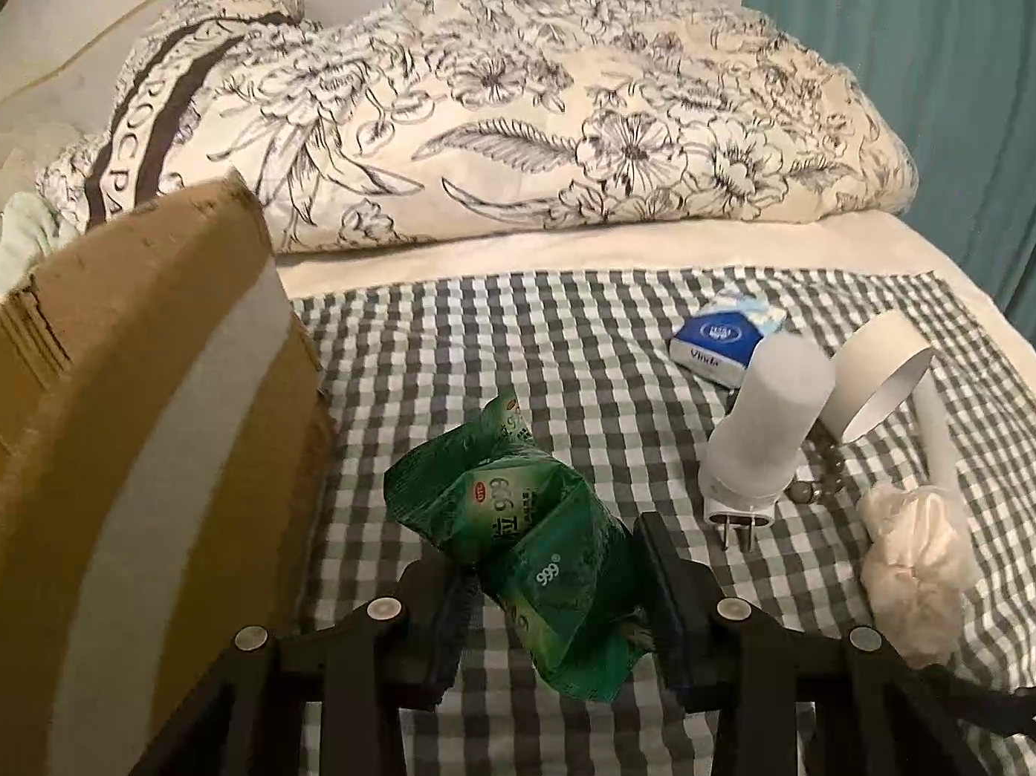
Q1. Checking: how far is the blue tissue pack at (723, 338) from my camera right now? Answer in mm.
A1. 261 mm.

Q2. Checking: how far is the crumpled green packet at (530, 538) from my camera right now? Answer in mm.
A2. 87 mm.

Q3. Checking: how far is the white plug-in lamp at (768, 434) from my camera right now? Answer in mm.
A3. 158 mm.

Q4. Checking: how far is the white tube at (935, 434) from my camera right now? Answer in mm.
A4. 225 mm.

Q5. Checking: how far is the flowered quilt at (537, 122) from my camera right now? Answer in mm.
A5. 334 mm.

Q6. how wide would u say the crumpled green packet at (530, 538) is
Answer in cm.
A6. 3.2 cm.

